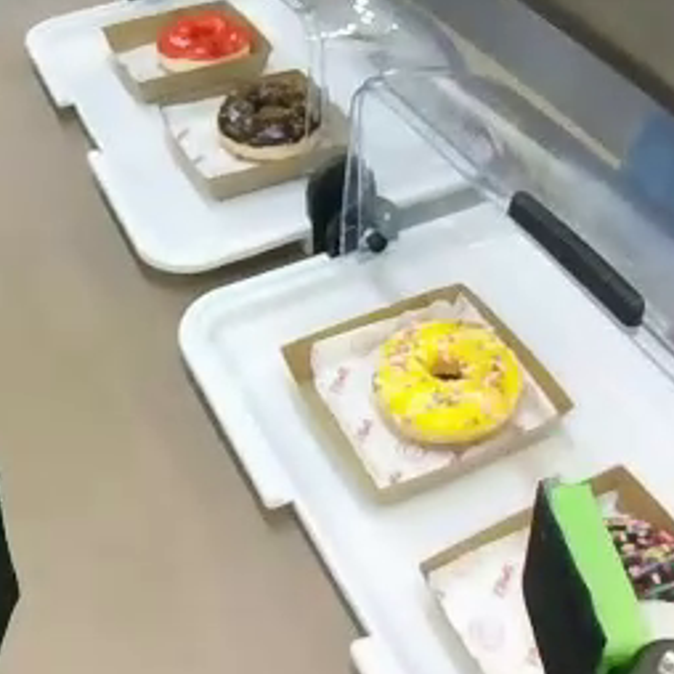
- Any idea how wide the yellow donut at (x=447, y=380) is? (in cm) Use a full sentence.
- The width of the yellow donut at (x=447, y=380) is 9.2 cm.
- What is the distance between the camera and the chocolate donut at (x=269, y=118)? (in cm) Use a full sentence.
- The estimated depth of the chocolate donut at (x=269, y=118) from the camera is 83.0 cm.
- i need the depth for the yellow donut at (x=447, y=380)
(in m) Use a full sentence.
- In camera coordinates, the yellow donut at (x=447, y=380) has a depth of 0.596 m.
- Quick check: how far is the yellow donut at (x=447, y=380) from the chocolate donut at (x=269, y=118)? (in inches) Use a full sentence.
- A string stretched from the yellow donut at (x=447, y=380) to the chocolate donut at (x=269, y=118) would measure 12.7 in.
